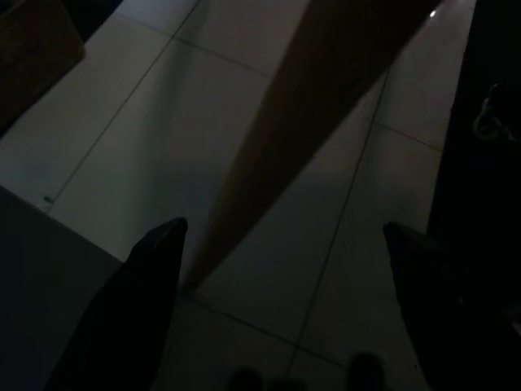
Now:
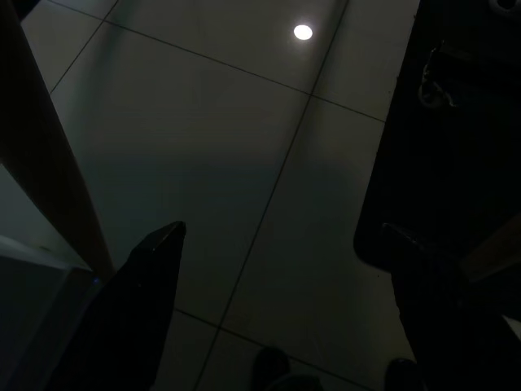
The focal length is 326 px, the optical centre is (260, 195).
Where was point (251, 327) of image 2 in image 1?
[328, 347]
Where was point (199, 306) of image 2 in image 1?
[277, 325]
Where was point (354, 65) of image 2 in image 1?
[411, 95]
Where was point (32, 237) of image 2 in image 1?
[108, 249]
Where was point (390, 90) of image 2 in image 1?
[445, 120]
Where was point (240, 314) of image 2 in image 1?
[317, 333]
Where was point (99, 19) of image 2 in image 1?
[168, 36]
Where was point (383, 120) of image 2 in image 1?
[440, 149]
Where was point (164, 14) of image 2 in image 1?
[231, 35]
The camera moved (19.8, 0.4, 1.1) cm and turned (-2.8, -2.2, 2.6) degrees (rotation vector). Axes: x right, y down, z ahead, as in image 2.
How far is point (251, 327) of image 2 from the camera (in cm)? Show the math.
In image 1: (328, 347)
Lens distortion: small
Without the rotation = (328, 347) rotated by (2.8, 2.2, -2.6) degrees = (346, 326)
Disparity in x = 346 - 251 = 95 px
Pixels from centre = 346 - 260 = 86 px
Depth = (focal length * move right - pixels from centre * move ahead) / disparity = (326 * 19.8 - 86 * 1.1) / 95 = (6454.8 - 94.6) / 95 = 6360.2 / 95 = 66.9 cm
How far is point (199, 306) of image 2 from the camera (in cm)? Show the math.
In image 1: (277, 325)
Lens distortion: small
Without the rotation = (277, 325) rotated by (2.8, 2.2, -2.6) degrees = (295, 306)
Disparity in x = 295 - 199 = 96 px
Pixels from centre = 295 - 260 = 35 px
Depth = (focal length * move right - pixels from centre * move ahead) / disparity = (326 * 19.8 - 35 * 1.1) / 96 = (6454.8 - 38.5) / 96 = 6416.3 / 96 = 66.8 cm
